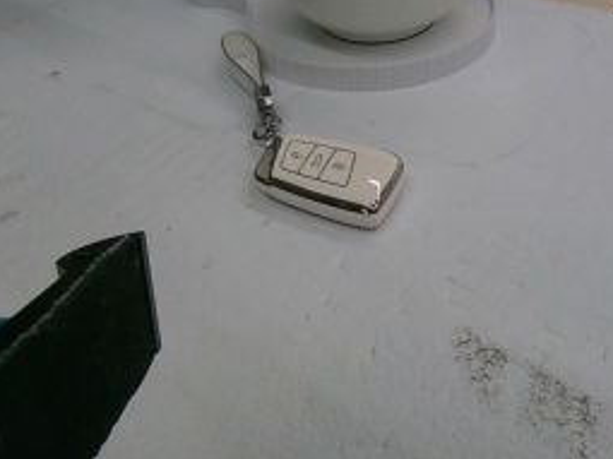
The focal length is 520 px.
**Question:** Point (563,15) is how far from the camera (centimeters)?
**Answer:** 34.1 centimeters

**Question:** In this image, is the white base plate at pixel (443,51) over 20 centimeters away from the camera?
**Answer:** Yes

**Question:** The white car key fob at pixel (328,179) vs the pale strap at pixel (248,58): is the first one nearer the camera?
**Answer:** Yes

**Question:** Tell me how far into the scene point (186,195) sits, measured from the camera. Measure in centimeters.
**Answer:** 25.0 centimeters

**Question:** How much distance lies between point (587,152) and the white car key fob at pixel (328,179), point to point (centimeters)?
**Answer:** 12.7 centimeters

